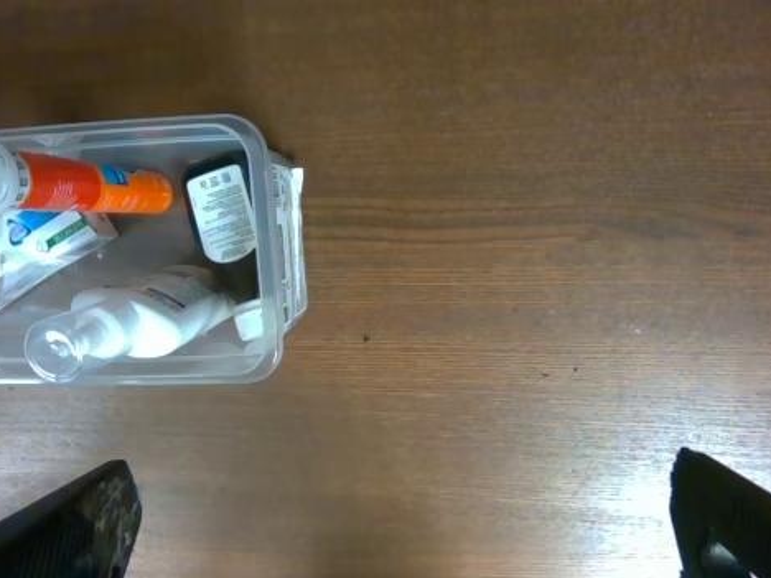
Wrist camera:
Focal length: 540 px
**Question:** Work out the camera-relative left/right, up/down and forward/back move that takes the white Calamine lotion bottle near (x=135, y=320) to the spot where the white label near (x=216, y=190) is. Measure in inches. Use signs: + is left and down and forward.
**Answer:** (-1.0, -2.9, +1.9)

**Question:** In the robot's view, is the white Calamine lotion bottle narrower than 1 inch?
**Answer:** No

